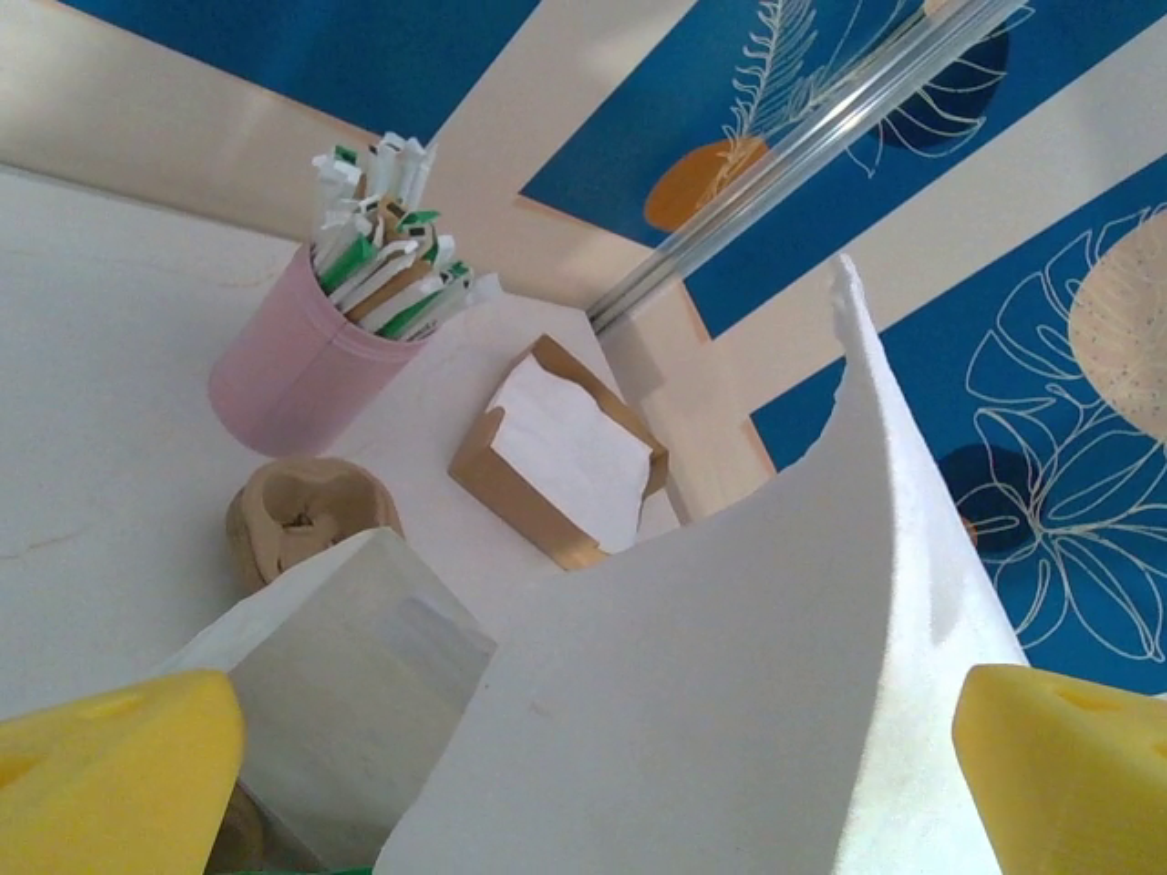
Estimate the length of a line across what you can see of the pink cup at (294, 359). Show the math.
Physical span ~ 9.4 cm
Opposite edges: (249, 323), (358, 412)
Span in pixels = sqrt((358 - 249)**2 + (412 - 323)**2) = 141 px
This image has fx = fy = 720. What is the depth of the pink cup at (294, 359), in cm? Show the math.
Depth = focal length * physical span / span in pixels = 720 * 9.4 / 141 = 48.0 cm
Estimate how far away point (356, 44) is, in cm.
54.0
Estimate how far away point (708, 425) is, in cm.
92.3
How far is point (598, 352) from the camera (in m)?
0.96
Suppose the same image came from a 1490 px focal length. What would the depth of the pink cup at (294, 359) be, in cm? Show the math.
Depth = focal length * physical span / span in pixels = 1490 * 9.4 / 141 = 99.3 cm
